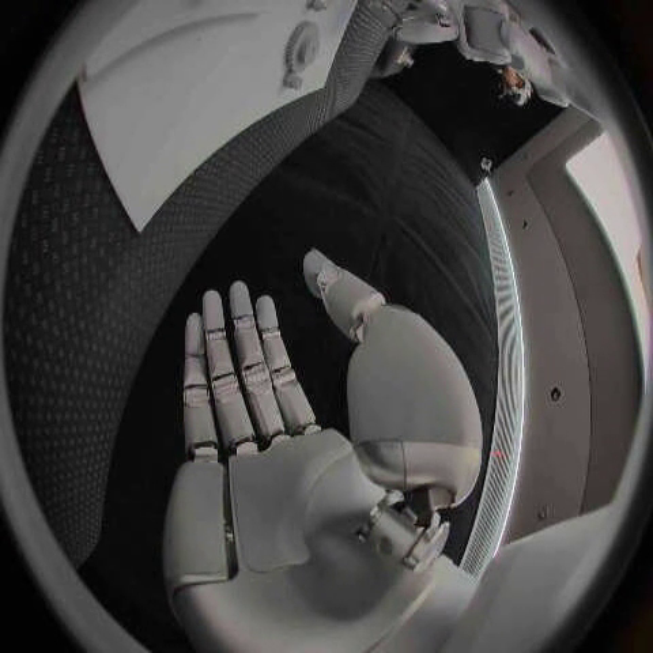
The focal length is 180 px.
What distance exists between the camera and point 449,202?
1.159 meters

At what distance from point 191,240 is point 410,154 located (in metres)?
1.591

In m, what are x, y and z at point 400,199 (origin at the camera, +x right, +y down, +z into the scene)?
(0.463, -0.600, 0.922)

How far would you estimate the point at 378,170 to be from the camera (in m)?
0.909

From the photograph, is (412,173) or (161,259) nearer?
(161,259)

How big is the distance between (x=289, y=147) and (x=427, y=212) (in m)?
1.062

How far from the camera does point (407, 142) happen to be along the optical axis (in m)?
1.130

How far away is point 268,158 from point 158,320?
0.277m

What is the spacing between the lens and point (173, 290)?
0.670ft

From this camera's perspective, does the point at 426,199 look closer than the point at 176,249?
No

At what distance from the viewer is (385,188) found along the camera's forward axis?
0.894 meters

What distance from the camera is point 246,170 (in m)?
0.229

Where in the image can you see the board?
(204, 97)

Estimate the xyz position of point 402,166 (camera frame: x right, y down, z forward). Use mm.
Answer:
(553, -884, 1012)

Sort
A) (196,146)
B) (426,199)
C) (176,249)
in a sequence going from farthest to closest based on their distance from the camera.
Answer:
(426,199), (176,249), (196,146)

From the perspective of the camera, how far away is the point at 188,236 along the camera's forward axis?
184 millimetres

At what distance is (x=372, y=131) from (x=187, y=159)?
139.7cm

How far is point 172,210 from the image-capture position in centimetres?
13.4
